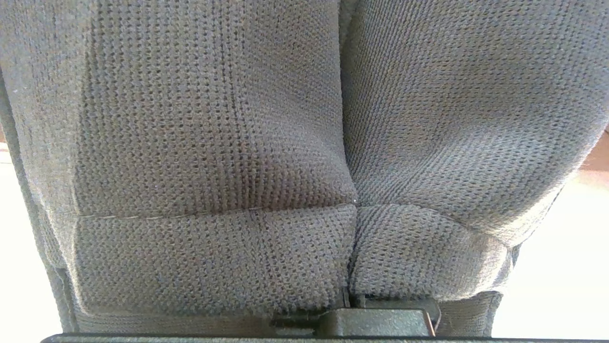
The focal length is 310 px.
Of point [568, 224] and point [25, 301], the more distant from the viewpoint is point [568, 224].
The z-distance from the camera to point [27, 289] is 73.8 centimeters.
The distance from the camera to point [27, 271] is 76.9 centimeters.
